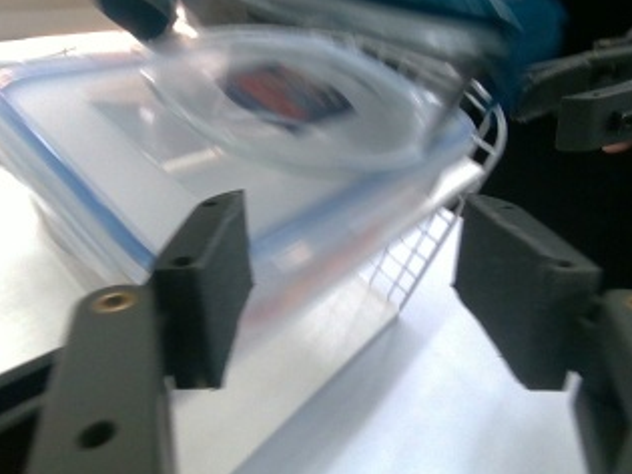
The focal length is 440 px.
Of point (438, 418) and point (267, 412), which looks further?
point (438, 418)

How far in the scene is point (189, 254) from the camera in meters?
0.082

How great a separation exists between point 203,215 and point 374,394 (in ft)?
1.143

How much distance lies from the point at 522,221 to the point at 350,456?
32.1 centimetres

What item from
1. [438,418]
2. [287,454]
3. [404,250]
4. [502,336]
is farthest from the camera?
[404,250]

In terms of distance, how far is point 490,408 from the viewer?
422mm

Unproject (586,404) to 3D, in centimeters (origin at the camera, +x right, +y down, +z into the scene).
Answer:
(4.9, 3.0, 7.7)

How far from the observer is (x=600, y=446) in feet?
0.230

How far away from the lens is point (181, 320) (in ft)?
0.262

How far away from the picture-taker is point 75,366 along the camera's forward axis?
0.060m

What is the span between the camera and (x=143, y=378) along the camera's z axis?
58mm

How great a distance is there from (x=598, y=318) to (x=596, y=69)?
0.193 meters

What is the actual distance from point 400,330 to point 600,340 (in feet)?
1.316

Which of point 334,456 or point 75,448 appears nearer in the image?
point 75,448

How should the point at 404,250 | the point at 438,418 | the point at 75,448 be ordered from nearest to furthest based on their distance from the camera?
1. the point at 75,448
2. the point at 438,418
3. the point at 404,250

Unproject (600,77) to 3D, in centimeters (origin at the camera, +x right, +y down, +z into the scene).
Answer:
(14.5, -8.1, 21.7)

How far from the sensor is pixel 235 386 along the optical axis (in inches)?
14.21

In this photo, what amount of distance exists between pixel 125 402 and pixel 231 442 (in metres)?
0.308

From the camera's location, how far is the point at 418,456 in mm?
370

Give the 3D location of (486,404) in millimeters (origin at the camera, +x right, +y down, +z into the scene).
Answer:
(168, 165, 424)

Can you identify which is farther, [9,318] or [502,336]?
[9,318]

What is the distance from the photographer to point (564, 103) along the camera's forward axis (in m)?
0.180
